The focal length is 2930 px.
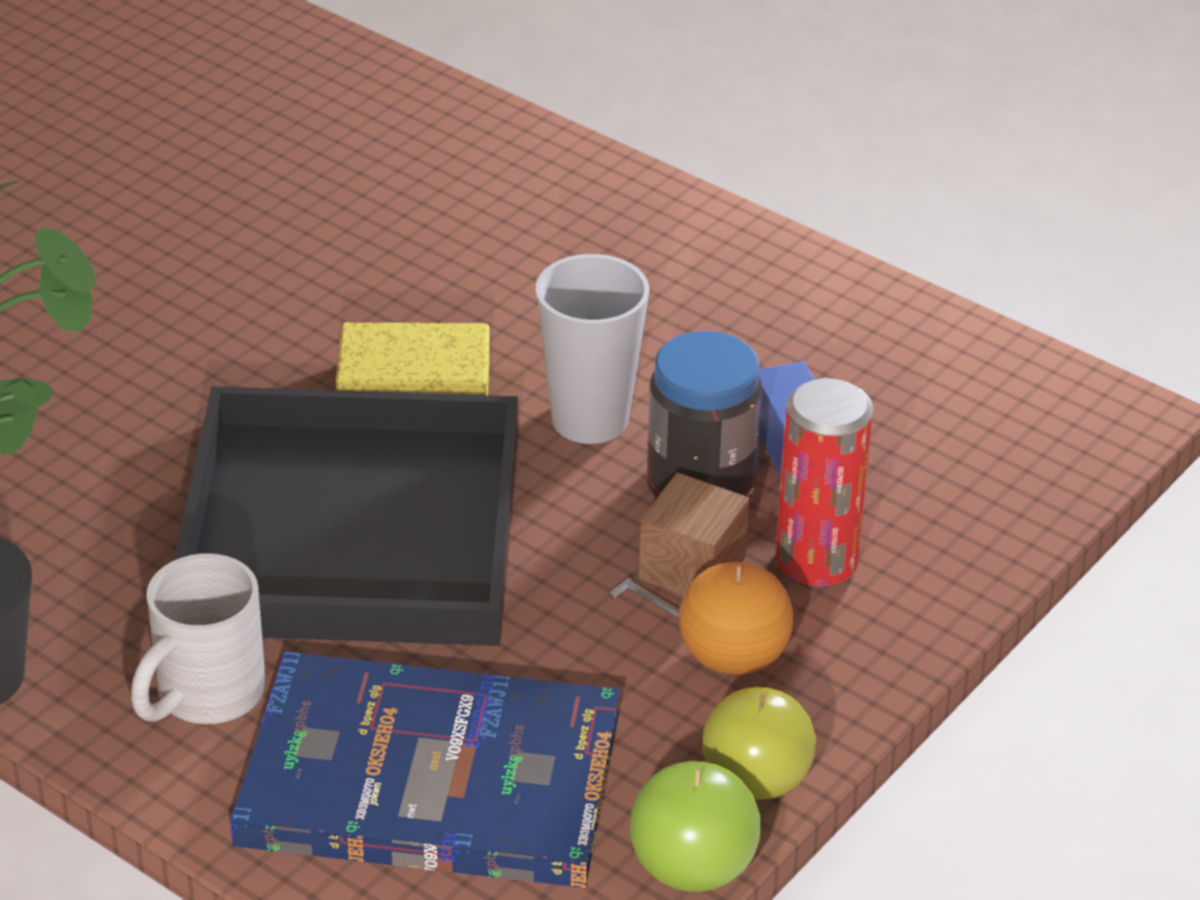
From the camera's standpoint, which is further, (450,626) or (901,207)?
(901,207)

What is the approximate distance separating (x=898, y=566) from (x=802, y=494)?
0.105 metres

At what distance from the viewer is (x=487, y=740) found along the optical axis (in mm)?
1721

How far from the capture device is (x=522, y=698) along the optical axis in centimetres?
174.8

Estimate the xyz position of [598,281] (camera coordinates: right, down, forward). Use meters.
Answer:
(-0.001, -0.112, 1.944)

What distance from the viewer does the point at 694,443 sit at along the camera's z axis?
186.0 centimetres

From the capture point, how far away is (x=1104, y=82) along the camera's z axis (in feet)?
11.463

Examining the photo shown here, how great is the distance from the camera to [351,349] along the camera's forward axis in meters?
1.976

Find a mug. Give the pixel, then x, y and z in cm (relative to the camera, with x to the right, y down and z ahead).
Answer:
(202, 642), at (-23.2, 11.3, 171.2)

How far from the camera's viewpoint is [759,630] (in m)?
1.755

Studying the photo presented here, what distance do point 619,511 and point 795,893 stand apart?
0.717 m

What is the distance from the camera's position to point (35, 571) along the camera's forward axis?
6.088ft

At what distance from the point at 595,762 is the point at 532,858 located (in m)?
0.082

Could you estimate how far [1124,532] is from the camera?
193.8 cm

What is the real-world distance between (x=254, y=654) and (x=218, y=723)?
4.9cm

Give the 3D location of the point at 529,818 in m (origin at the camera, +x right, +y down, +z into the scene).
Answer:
(-0.040, 0.211, 1.674)

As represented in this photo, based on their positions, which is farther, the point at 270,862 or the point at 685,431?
the point at 685,431

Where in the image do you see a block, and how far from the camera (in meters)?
(691, 532), 1.818 meters
